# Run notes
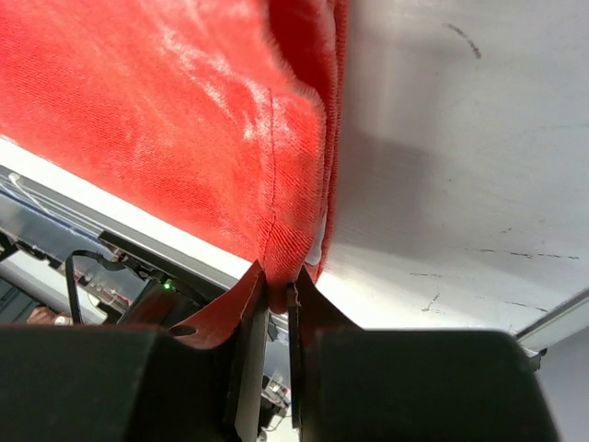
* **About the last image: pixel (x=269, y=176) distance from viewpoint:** 10 cm
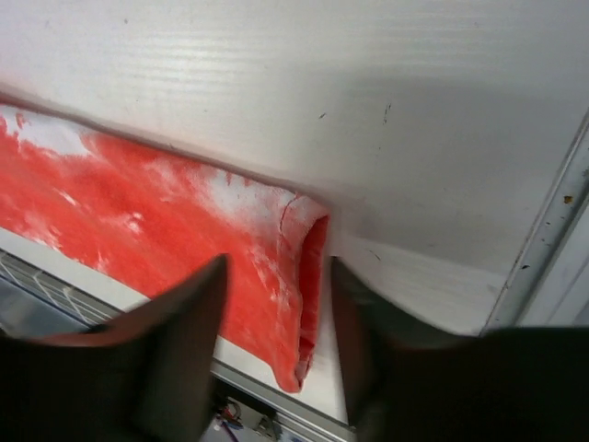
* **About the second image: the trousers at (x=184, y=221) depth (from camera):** 20 cm
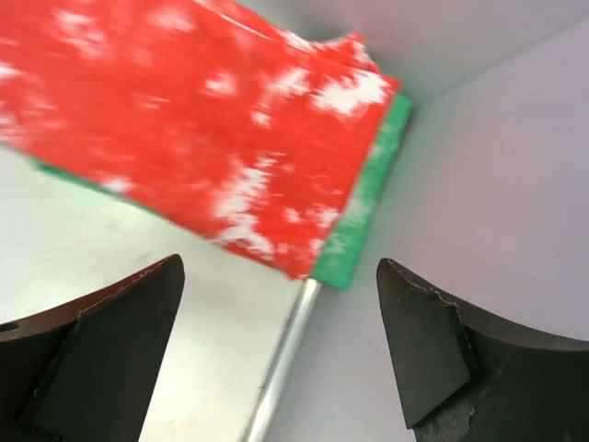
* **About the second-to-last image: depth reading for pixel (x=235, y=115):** 15 cm
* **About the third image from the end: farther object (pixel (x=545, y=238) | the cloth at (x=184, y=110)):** The cloth at (x=184, y=110)
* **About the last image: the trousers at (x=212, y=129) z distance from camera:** 32 cm
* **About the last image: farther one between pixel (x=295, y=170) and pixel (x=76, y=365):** Pixel (x=295, y=170)
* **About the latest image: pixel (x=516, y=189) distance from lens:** 25 cm
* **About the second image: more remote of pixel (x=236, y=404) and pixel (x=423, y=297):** Pixel (x=236, y=404)
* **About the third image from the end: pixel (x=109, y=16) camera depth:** 10 cm
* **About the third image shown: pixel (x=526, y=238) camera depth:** 23 cm
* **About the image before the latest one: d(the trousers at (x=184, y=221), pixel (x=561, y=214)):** 17 cm
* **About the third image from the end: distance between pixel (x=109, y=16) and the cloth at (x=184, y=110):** 3 cm
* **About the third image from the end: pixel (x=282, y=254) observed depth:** 12 cm
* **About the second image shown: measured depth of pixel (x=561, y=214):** 12 cm
